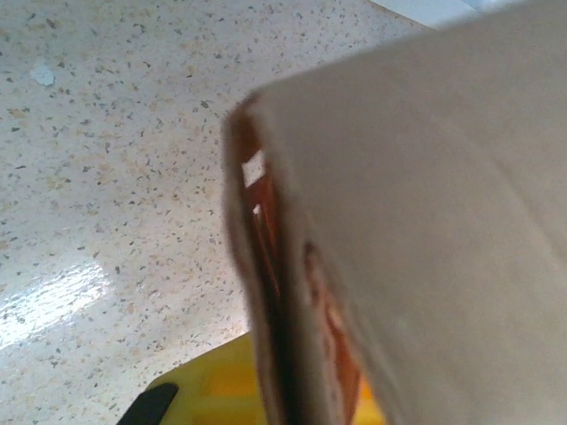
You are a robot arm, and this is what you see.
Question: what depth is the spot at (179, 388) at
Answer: 2.4 inches.

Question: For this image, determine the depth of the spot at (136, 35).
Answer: 6.5 inches.

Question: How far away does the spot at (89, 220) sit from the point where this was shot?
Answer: 6.8 inches.

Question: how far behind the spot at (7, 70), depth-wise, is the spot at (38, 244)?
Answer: 0.9 inches.

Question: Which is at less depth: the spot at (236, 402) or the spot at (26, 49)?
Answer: The spot at (236, 402).

